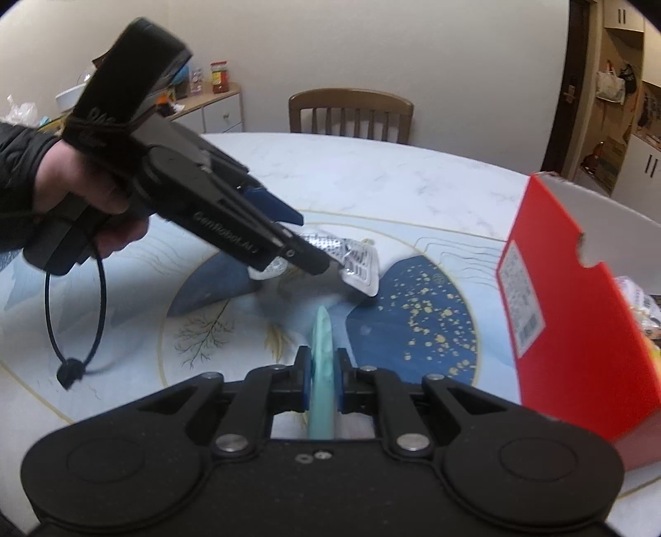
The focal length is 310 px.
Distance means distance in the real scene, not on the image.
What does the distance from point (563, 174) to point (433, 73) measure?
2.347 m

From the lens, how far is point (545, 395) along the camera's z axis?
14.1cm

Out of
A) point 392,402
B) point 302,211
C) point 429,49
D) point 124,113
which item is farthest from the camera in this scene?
point 429,49

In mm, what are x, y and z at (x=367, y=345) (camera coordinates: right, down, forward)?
(31, 44, 210)

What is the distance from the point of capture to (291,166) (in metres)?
0.443

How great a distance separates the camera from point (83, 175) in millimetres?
121

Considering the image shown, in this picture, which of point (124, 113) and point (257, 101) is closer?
point (124, 113)

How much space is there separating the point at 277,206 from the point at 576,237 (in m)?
0.220

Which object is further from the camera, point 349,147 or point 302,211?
point 349,147

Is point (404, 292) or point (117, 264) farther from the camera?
point (117, 264)

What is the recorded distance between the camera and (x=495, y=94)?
86.8cm

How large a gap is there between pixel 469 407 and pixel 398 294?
178 mm

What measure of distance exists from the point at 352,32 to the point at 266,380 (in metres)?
1.204

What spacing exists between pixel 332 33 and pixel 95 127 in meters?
1.133

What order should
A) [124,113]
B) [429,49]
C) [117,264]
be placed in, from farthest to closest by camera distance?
[429,49] > [117,264] > [124,113]

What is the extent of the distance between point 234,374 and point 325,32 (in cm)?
118.5

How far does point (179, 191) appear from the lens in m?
0.122

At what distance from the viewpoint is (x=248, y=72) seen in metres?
1.002

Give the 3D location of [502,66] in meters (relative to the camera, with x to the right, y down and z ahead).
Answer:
(0.662, -0.799, 0.784)

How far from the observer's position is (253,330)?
0.218 metres

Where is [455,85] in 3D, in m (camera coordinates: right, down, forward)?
(0.489, -0.729, 0.895)

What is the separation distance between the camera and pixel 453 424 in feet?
0.203

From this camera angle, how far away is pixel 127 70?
9.2 cm
